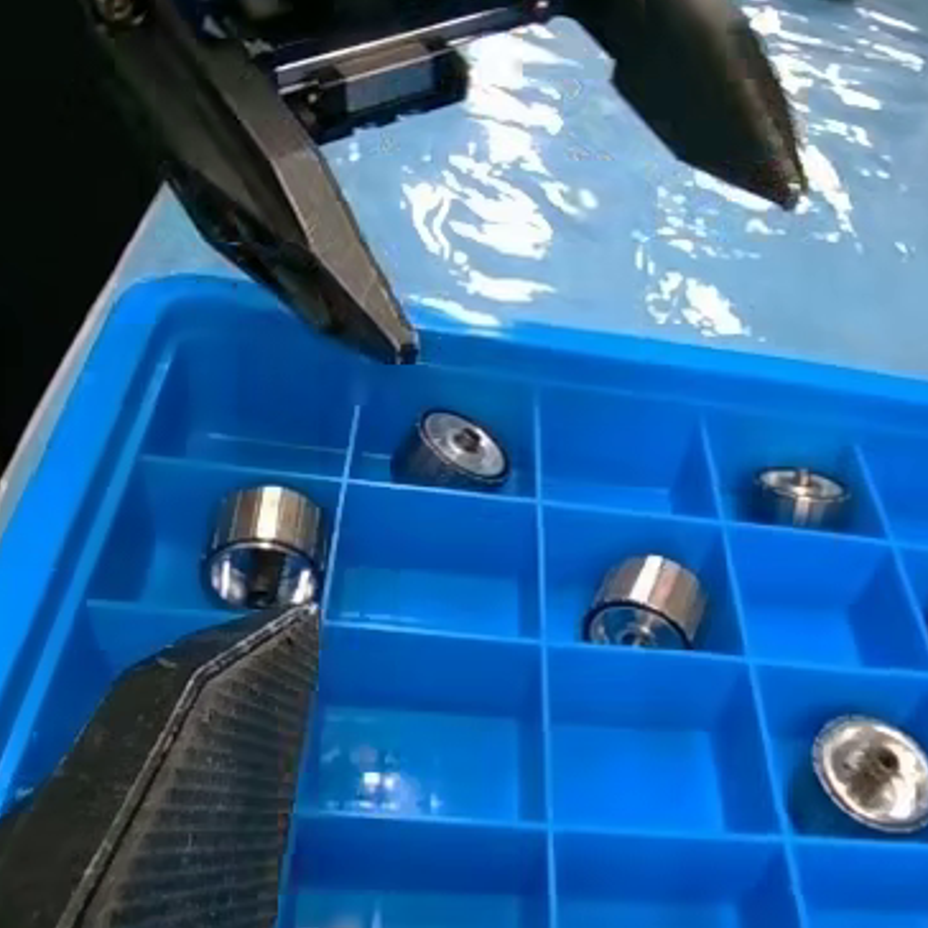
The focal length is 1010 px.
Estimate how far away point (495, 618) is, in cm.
28.6
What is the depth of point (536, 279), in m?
0.44
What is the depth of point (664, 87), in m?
0.18
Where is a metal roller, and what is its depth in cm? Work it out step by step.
Location: (266, 551)
Endpoints: (207, 548), (325, 548)
Size in pixels = 325 - 207 = 118 px
Physical size ≈ 3.0 cm
Distance from the camera = focal length × physical size / size in pixels = 1010 × 3.0 / 118 = 25.7 cm
